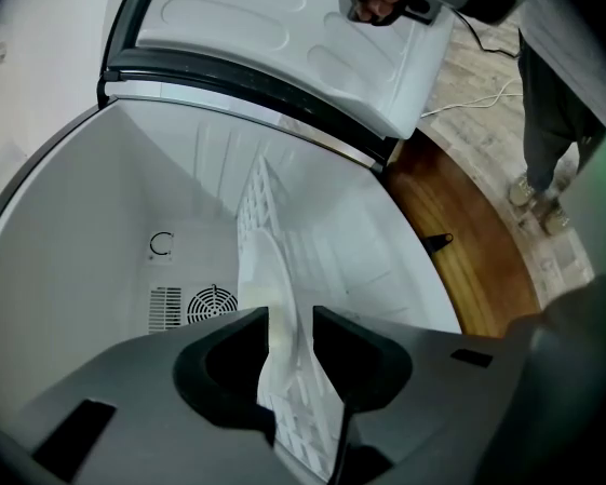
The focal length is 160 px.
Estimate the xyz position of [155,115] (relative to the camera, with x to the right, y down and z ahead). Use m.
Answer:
(-0.181, -0.156, 0.119)

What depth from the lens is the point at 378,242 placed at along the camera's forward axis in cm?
29.8

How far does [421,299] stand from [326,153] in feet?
0.948

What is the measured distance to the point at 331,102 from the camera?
0.605 feet

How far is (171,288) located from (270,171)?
264 mm

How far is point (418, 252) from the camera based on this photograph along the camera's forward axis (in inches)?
9.44

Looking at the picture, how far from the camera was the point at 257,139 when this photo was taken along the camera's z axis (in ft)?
0.657

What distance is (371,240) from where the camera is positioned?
12.28 inches

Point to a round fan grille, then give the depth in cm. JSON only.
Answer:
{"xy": [211, 302], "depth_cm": 24.7}

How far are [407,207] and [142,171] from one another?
48.7 centimetres

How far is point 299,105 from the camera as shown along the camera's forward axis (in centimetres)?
17.1

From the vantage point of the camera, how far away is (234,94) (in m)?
0.135

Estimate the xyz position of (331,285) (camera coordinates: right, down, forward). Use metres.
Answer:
(0.068, 0.104, 0.387)

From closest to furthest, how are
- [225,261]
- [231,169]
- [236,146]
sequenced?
[236,146] < [231,169] < [225,261]

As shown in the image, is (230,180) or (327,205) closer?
(230,180)

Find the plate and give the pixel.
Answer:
(265, 291)

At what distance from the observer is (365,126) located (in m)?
0.239

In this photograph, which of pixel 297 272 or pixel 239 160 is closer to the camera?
pixel 239 160

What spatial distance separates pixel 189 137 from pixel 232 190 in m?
0.112
